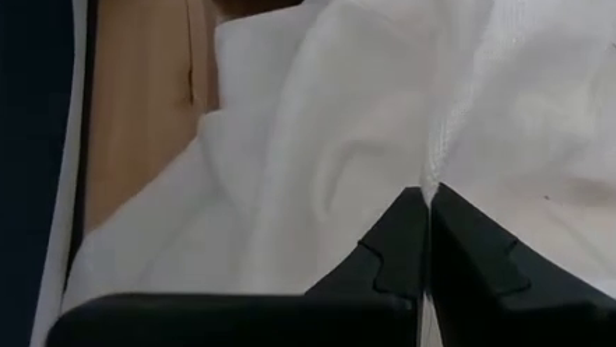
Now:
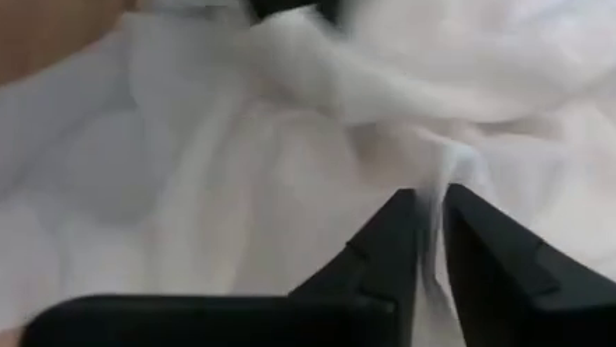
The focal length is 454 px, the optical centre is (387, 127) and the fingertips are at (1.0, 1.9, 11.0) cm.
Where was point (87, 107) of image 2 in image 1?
[191, 206]
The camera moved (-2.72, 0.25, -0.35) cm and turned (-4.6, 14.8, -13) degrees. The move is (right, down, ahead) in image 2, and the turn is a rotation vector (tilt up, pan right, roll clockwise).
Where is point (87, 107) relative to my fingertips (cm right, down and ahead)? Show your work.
Match in image 1: (191, 206)
Lens distortion: small
Corrected for the turn = (191, 206) rotated by (4.6, -14.8, 13) degrees = (22, 111)
Parallax in x = 22 - 87 = -65 px
Pixels from centre = 22 - 387 = -365 px
Depth = (focal length · move right - pixels from centre · move ahead) / parallax = (454 · (-2.72) - (-365) · (-0.35)) / (-65) = (-1234.88 - 127.75) / (-65) = -1362.63 / (-65) = 21.0 cm
Right of the camera ≈ -14.1 cm
Down from the camera ≈ -1.0 cm
Offset = (right, down, depth) - fingertips = (-14.1, -1.0, 21.0) - (1.0, 1.9, 11.0) = (-15.1, -2.9, 10.0) cm
Would the fingertips close on that exact spot? no
